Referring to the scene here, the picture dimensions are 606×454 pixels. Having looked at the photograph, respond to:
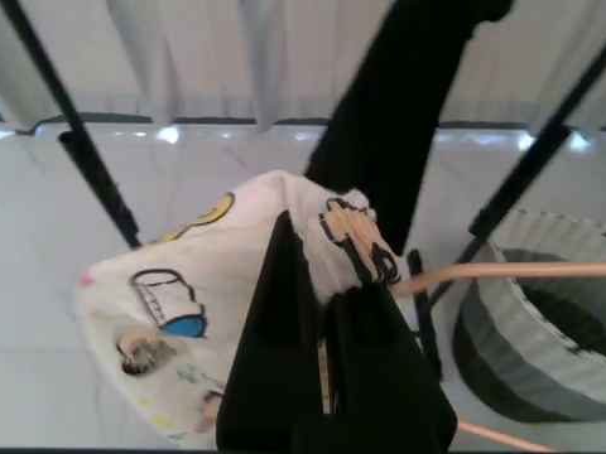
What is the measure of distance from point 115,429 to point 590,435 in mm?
1227

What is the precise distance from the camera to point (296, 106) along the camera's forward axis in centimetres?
159.1

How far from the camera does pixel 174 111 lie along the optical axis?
1.572 m

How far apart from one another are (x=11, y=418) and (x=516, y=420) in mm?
1318

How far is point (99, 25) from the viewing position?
4.189 feet

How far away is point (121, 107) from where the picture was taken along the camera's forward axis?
1.570m

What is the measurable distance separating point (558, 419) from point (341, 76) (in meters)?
1.199

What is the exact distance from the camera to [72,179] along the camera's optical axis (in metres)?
1.441

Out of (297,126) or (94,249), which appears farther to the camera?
(297,126)

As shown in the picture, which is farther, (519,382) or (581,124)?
(581,124)

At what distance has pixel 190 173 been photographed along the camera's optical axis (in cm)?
150.1

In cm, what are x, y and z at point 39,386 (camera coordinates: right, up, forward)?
(-72.6, -44.2, 107.1)

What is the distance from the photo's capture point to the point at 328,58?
1.423 metres

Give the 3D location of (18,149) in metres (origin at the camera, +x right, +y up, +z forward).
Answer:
(-1.102, 0.302, 1.503)

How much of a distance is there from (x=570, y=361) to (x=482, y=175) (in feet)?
2.998

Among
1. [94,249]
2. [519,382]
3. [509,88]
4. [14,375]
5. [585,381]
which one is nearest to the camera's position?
[585,381]

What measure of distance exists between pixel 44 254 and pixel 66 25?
2.460 feet

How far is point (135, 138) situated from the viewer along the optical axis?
5.187ft

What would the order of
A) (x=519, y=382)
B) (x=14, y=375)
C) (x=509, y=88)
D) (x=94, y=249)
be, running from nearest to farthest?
(x=519, y=382)
(x=14, y=375)
(x=94, y=249)
(x=509, y=88)

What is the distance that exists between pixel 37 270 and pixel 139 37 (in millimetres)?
834

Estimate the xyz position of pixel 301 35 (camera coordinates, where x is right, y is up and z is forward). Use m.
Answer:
(-0.006, 0.629, 1.347)

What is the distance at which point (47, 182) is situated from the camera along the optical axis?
143.1 cm
